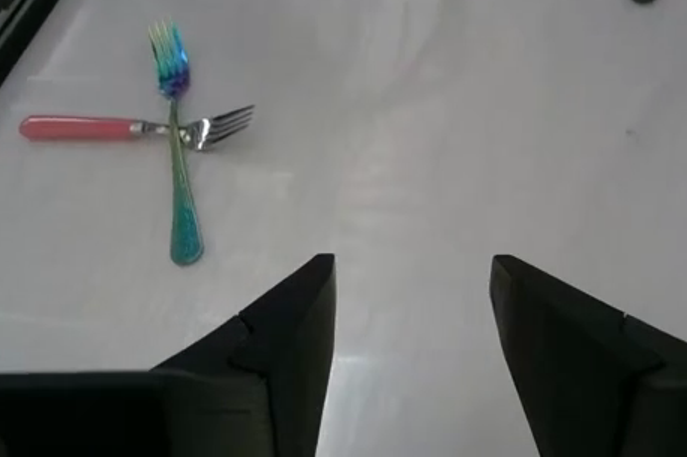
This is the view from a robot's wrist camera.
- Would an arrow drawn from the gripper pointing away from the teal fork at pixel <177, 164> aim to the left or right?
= right
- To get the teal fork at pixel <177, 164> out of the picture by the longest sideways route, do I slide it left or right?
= right
